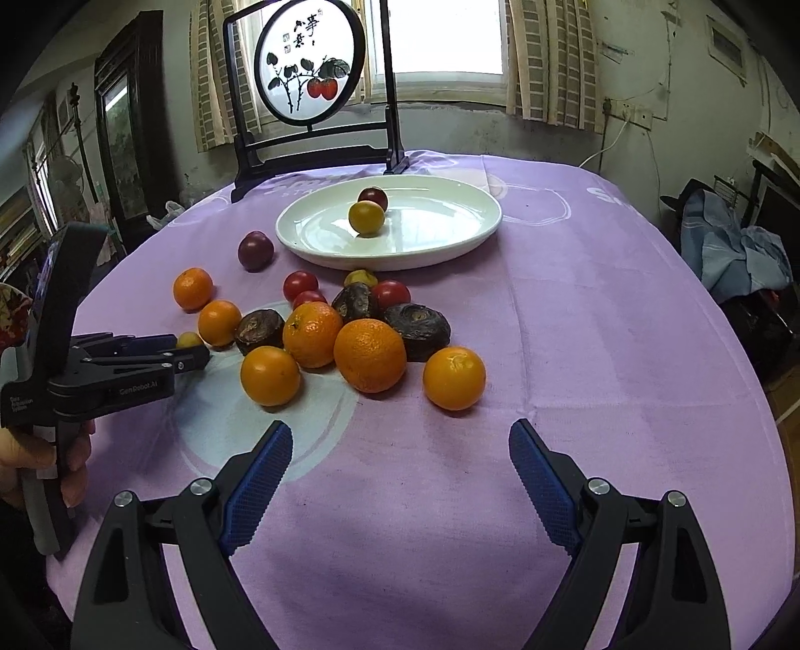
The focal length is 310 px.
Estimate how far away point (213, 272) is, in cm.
31.8
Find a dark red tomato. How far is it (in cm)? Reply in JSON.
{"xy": [301, 280], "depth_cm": 24.0}
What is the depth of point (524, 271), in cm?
26.8
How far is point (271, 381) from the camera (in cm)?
16.6
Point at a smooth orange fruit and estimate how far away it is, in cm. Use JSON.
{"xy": [368, 350], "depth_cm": 16.5}
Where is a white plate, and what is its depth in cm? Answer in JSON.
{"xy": [437, 220], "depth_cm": 34.6}
